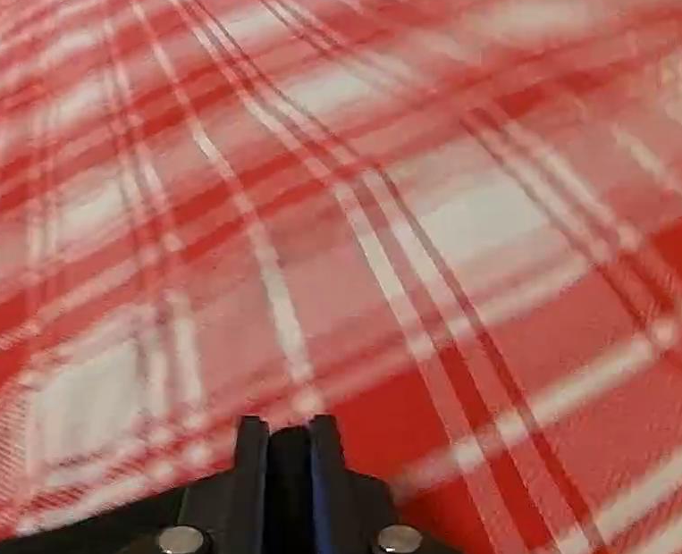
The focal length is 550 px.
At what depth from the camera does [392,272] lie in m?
0.200

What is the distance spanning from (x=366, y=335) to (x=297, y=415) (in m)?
0.035

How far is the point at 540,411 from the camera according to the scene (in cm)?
14.4

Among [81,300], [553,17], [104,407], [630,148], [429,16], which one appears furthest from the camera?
[429,16]

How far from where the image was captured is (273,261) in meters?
0.220

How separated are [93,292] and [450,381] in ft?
0.588

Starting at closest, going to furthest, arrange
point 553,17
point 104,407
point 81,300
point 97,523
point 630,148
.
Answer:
1. point 97,523
2. point 104,407
3. point 630,148
4. point 81,300
5. point 553,17

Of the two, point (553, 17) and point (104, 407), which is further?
point (553, 17)

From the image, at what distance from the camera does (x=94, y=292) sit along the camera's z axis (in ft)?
0.816

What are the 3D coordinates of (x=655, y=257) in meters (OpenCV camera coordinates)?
(0.110, -0.007, 0.169)

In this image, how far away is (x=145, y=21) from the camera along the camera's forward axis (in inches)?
19.83

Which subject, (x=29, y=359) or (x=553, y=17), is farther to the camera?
(x=553, y=17)

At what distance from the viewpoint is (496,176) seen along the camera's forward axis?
0.733 ft

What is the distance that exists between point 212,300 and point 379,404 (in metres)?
0.085

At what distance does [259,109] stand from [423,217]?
166mm

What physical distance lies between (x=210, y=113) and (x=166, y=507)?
0.268 metres

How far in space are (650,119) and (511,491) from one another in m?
0.191

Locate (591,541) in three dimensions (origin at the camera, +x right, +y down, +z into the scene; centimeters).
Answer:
(6.2, 6.2, 11.1)

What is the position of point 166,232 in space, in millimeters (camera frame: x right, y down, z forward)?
(-87, -23, 266)

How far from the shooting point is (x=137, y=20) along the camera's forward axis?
513mm

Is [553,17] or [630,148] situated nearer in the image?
[630,148]

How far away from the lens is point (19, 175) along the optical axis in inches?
14.25

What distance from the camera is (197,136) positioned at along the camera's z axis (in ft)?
1.090
